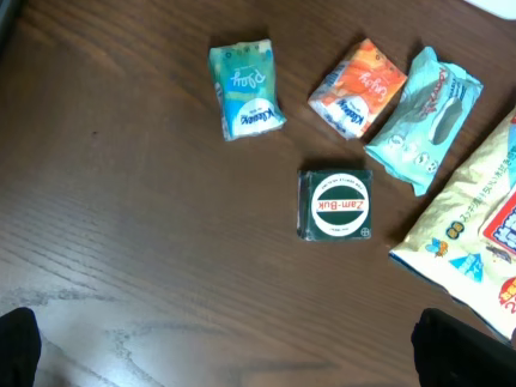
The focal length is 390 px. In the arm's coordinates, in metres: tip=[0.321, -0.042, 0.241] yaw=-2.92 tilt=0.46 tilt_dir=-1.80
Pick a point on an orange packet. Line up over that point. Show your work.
Orange packet: pixel (365, 80)
Spot straight below the gripper: (161, 221)
Error right in the image ~ 0.170 m
Error up in the image ~ 0.122 m
Image right, in the arm's axes = (cos(yaw), sin(yaw)) = (cos(-2.92), sin(-2.92)) = (-0.976, -0.220)
Image up, in the arm's axes = (-sin(yaw), cos(yaw)) = (0.220, -0.976)
Move = error right * image right + error up * image up = 0.170 * (-0.976, -0.220) + 0.122 * (0.220, -0.976) = (-0.139, -0.156) m
New position = tip + move = (0.321, -0.042) + (-0.139, -0.156) = (0.182, -0.198) m
Length of the move = sqrt((-0.139)**2 + (-0.156)**2) = 0.209 m
Lined up before the move (within 0.02 m)? 0.209 >= 0.02, so no
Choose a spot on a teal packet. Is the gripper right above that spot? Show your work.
Teal packet: pixel (410, 145)
Spot straight below the gripper: (161, 221)
Error right in the image ~ 0.213 m
Error up in the image ~ 0.068 m
Image right, in the arm's axes = (cos(yaw), sin(yaw)) = (cos(-2.92), sin(-2.92)) = (-0.976, -0.220)
Image up, in the arm's axes = (-sin(yaw), cos(yaw)) = (0.220, -0.976)
Move = error right * image right + error up * image up = 0.213 * (-0.976, -0.220) + 0.068 * (0.220, -0.976) = (-0.193, -0.113) m
New position = tip + move = (0.321, -0.042) + (-0.193, -0.113) = (0.128, -0.155) m
Length of the move = sqrt((-0.193)**2 + (-0.113)**2) = 0.224 m
Lined up (within 0.02 m)? 0.224 >= 0.02, so no
